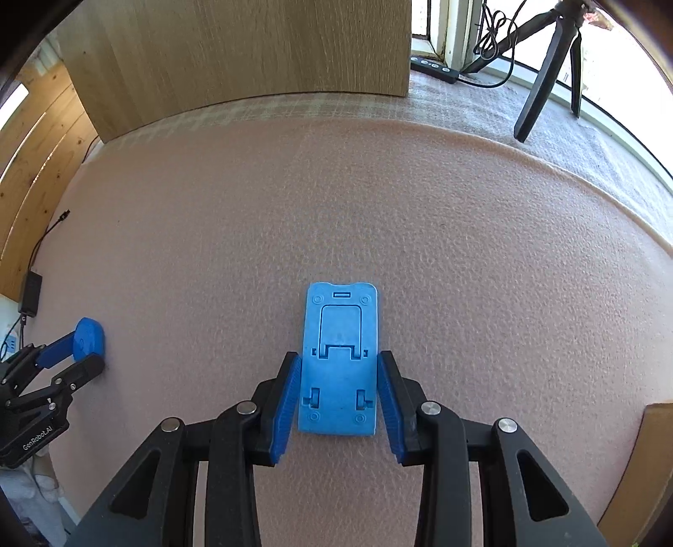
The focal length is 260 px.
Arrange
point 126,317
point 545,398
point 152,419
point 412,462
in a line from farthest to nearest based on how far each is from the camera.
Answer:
point 126,317, point 152,419, point 545,398, point 412,462

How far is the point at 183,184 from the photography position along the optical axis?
18.4 cm

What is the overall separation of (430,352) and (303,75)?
26.3 cm

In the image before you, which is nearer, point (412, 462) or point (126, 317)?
point (412, 462)

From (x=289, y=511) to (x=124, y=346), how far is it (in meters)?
0.164

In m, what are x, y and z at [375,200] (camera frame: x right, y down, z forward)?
(0.023, -0.056, 0.154)

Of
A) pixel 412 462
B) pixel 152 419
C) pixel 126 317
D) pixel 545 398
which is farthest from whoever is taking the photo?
pixel 126 317

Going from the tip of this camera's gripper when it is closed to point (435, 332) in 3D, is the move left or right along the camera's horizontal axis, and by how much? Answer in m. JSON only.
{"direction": "right", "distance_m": 0.049}

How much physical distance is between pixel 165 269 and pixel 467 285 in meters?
0.201

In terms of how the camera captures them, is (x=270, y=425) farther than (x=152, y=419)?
No

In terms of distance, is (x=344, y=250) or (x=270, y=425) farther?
(x=344, y=250)

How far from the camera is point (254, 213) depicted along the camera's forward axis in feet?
0.533

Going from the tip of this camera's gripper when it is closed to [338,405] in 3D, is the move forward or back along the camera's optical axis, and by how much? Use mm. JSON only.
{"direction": "back", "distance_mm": 21}

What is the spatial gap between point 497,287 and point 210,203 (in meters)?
0.203

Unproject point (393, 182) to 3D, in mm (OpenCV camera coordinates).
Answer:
(36, -71, 157)

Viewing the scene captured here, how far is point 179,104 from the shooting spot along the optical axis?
224mm

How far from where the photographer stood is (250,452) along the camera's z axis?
61mm

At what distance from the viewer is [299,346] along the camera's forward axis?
133 millimetres

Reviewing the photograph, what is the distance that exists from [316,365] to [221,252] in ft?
0.320

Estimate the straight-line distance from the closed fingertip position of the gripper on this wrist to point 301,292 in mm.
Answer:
43

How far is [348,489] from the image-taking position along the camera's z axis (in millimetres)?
107

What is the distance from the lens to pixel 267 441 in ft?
0.212

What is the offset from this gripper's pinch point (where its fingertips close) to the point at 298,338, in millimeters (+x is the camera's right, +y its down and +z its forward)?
(-22, -11, 5)

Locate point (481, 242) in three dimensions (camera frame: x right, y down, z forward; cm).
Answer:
(8.6, -2.9, 13.7)

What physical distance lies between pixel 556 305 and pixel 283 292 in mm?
169

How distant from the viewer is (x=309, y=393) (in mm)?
111

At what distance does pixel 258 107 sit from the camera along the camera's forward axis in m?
0.208
